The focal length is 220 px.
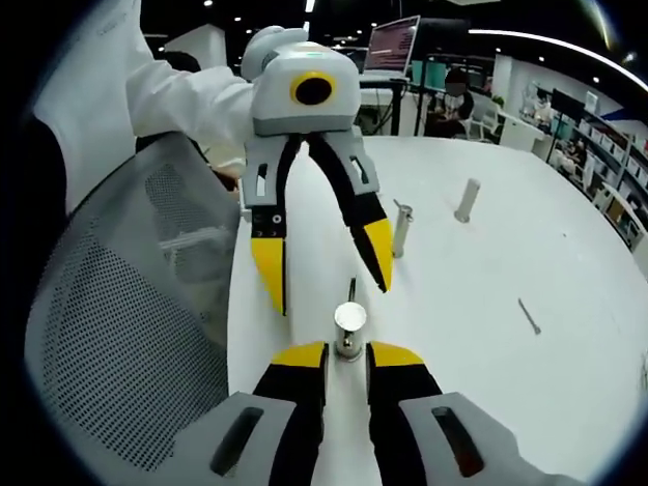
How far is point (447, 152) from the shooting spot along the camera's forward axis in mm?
481

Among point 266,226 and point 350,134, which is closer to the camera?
point 266,226

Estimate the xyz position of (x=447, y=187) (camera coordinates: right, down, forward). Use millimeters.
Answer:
(226, -105, 350)

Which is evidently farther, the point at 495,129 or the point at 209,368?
the point at 495,129

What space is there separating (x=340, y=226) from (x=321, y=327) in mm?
139

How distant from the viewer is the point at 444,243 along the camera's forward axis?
0.820ft

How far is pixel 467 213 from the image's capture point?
0.270 m

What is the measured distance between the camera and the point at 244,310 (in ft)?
0.661

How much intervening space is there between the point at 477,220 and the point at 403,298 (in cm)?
20.0

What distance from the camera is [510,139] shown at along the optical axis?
204.7cm

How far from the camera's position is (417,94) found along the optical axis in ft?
5.184

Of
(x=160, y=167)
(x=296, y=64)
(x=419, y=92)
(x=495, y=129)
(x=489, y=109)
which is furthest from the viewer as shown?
(x=495, y=129)

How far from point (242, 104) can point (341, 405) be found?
0.927ft

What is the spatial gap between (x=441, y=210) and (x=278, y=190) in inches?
10.30

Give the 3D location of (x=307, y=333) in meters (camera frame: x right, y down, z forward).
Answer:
(-0.015, 0.080, 0.183)

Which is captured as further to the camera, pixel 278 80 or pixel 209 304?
pixel 209 304

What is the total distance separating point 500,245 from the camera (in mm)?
239

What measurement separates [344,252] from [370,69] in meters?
0.823

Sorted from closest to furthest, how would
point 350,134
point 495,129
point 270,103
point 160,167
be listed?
point 270,103 → point 350,134 → point 160,167 → point 495,129

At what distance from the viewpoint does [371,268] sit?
15.0cm

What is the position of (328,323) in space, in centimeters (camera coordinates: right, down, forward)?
(0.3, 7.3, 18.8)

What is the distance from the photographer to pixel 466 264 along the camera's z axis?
0.726ft
